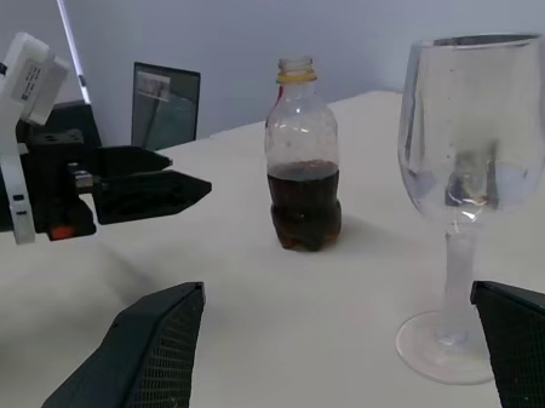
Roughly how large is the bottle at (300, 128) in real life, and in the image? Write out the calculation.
True span ≈ 14.6 cm
Edge pixels: (297, 60), (306, 248)
Span in pixels = √((306 - 297)² + (248 - 60)²) = 188 px
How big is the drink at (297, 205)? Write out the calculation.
True span ≈ 5.5 cm
Edge pixels: (272, 207), (340, 203)
Span in pixels = √((340 - 272)² + (207 - 203)²) = 68 px
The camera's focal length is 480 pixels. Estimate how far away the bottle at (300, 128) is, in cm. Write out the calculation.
Depth = focal length · true span / span in pixels = 480 · 14.6 / 188 = 37.3 cm
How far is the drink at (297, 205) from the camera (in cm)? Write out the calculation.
Depth = focal length · true span / span in pixels = 480 · 5.5 / 68 = 38.8 cm
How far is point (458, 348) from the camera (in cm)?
28.5
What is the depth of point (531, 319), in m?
0.080
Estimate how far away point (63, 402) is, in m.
0.062
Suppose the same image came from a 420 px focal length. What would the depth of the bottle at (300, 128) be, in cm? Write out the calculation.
Depth = focal length · true span / span in pixels = 420 · 14.6 / 188 = 32.6 cm
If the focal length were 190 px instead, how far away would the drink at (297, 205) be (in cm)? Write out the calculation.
Depth = focal length · true span / span in pixels = 190 · 5.5 / 68 = 15.4 cm
